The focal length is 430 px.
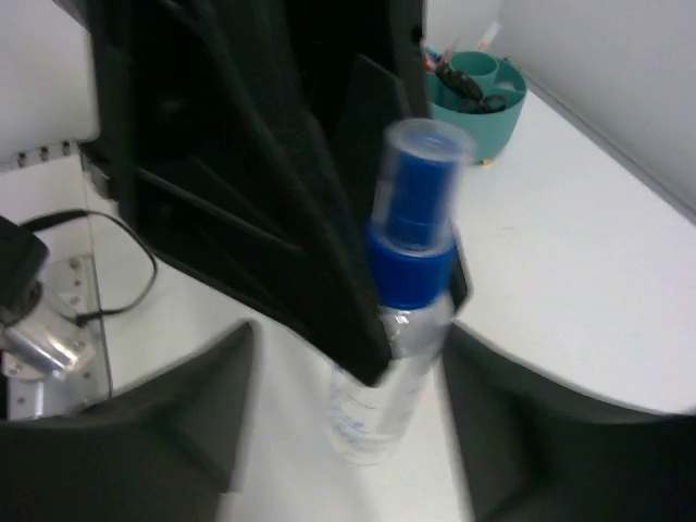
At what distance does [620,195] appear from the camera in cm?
56.2

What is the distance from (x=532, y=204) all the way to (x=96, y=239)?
55.3 centimetres

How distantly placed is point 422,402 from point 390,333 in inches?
12.89

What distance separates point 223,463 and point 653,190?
0.681 meters

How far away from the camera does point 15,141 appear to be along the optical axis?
614 millimetres

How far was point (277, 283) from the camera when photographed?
11.2cm

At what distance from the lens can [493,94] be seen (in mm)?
538

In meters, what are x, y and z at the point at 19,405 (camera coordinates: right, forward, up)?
(-0.309, 0.391, -0.130)

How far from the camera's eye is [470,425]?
0.110 meters

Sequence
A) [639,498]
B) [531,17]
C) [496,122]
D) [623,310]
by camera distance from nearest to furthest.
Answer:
[639,498]
[623,310]
[496,122]
[531,17]

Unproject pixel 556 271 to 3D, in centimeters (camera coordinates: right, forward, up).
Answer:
(23.5, 49.2, -0.9)

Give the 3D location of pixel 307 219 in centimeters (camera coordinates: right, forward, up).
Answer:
(-1.0, 9.4, 1.0)

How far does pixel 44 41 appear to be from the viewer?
542mm

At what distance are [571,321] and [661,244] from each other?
0.577 ft

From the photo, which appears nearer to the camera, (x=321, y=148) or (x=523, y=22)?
(x=321, y=148)

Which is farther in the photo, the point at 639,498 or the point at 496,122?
the point at 496,122

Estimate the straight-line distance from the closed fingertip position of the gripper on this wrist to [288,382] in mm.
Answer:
292

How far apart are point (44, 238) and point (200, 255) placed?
0.527m

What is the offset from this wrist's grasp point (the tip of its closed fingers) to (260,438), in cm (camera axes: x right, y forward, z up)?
(-8.3, 23.9, -13.6)

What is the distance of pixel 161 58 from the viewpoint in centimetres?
8.9

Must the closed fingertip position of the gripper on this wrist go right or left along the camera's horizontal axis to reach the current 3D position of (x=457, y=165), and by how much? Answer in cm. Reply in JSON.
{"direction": "right", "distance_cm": 2.3}

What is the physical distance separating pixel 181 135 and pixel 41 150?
2.235 ft

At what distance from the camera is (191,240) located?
11.8 cm

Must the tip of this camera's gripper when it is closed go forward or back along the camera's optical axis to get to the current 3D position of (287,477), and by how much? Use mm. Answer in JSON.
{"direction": "forward", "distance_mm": 220}

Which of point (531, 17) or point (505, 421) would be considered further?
point (531, 17)

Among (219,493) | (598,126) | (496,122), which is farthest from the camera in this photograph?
(598,126)

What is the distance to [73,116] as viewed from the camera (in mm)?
621
